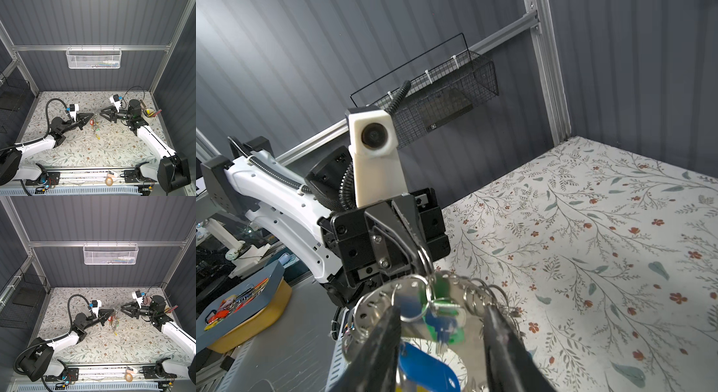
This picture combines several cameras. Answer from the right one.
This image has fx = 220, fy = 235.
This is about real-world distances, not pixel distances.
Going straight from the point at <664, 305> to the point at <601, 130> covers 50.6 cm.
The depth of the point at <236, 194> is 34.7 cm.
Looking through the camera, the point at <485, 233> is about 59.4 cm away.
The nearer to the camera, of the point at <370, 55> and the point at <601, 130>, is the point at <370, 55>.
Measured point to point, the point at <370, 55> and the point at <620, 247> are 72.9 cm apart.
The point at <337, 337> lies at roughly 51.9 cm from the camera.
